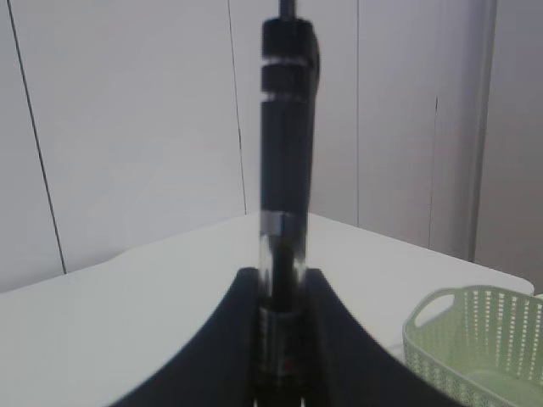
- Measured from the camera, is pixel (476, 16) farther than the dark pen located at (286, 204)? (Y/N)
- Y
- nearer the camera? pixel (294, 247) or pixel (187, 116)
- pixel (294, 247)
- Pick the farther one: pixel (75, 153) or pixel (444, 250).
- pixel (444, 250)
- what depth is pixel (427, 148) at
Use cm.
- 137.6 cm
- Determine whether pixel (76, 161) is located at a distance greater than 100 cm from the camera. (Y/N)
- N
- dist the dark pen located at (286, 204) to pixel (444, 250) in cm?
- 164.9 cm
